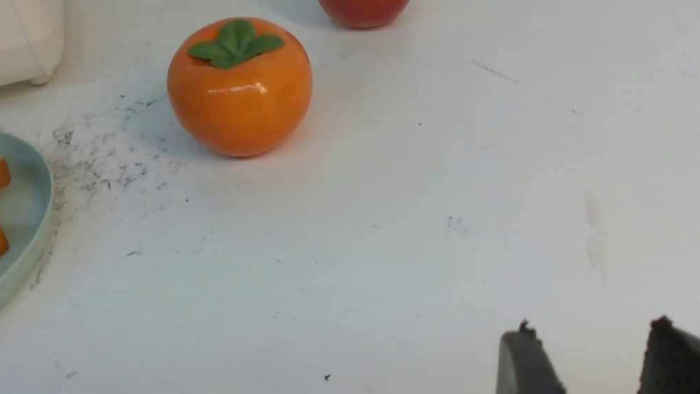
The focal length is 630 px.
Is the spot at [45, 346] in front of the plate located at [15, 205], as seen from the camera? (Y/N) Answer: Y.
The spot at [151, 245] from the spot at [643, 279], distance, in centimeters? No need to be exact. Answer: Roughly 24 centimeters in a straight line.
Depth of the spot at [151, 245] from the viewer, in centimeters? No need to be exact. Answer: It's about 33 centimeters away.
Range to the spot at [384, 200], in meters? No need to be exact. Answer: Somewhere near 0.35 meters.
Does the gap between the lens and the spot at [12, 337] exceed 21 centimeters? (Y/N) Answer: Y.
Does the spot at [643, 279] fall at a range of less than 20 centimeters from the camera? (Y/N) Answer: N.
